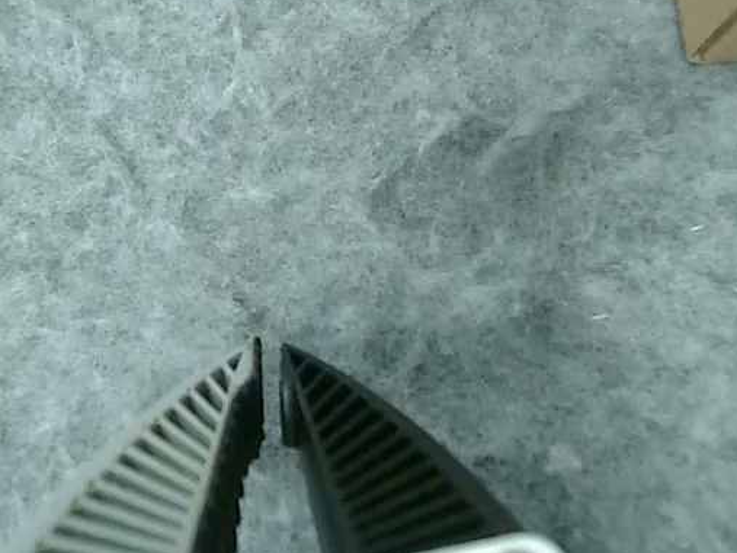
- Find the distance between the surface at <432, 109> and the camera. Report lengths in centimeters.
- Maybe 17.8 centimeters.
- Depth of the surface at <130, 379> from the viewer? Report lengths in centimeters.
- About 16.4 centimeters from the camera.
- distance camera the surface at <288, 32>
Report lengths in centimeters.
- It's roughly 18.2 centimeters from the lens.
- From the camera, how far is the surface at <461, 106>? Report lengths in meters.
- About 0.179 meters.
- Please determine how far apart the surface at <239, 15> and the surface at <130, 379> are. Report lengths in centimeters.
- Around 10.3 centimeters.
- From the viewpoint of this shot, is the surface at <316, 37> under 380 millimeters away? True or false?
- true
